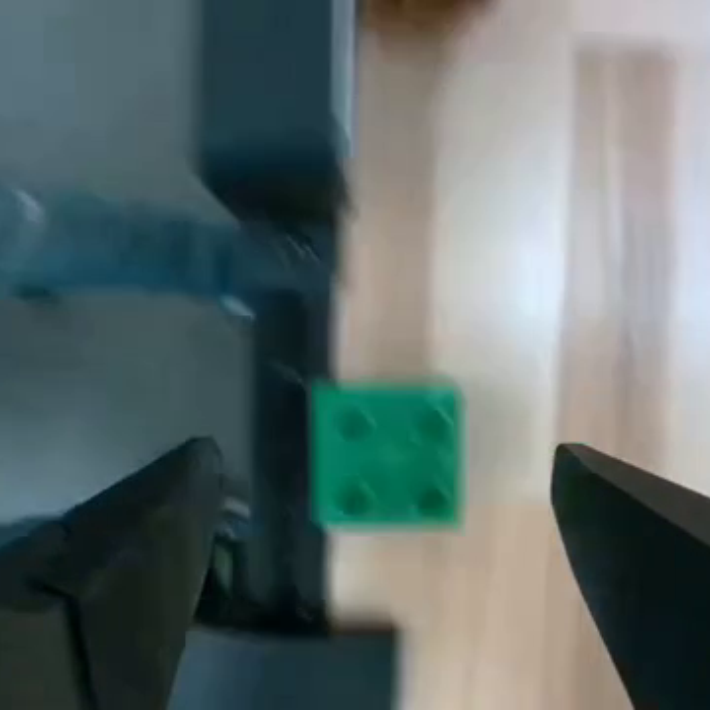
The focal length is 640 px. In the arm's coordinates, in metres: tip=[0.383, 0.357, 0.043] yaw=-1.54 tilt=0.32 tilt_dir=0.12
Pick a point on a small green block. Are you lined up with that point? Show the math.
Small green block: pixel (383, 454)
Spot straight below the gripper: (380, 440)
Error right in the picture ≈ 0.001 m
Error up in the picture ≈ -0.003 m
Picture right, in the arm's axes = (cos(yaw), sin(yaw)) = (cos(-1.54), sin(-1.54)) = (0.031, -1.000)
Picture up, in the arm's axes = (-sin(yaw), cos(yaw)) = (1.000, 0.031)
Move = error right × picture right + error up × picture up = 0.001 × (0.031, -1.000) + (-0.003) × (1.000, 0.031) = (-0.003, -0.001) m
Goal = tip + move = (0.383, 0.357) + (-0.003, -0.001) = (0.380, 0.356) m
Distance to move = √((-0.003)² + (-0.001)²) = 0.003 m
Lined up (within 0.02 m)? 0.003 < 0.02, so yes
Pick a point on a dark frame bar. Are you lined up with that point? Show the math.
Dark frame bar: pixel (288, 395)
Spot straight below the gripper: (380, 440)
Error right in the picture ≈ -0.022 m
Error up in the picture ≈ 0.008 m
Picture right, in the arm's axes = (cos(yaw), sin(yaw)) = (cos(-1.54), sin(-1.54)) = (0.031, -1.000)
Picture up, in the arm's axes = (-sin(yaw), cos(yaw)) = (1.000, 0.031)
Move = error right × picture right + error up × picture up = -0.022 × (0.031, -1.000) + 0.008 × (1.000, 0.031) = (0.007, 0.022) m
Goal = tip + move = (0.383, 0.357) + (0.007, 0.022) = (0.390, 0.379) m
Distance to move = √(0.007² + 0.022²) = 0.023 m
Lined up (within 0.02 m)? 0.023 ≥ 0.02, so no
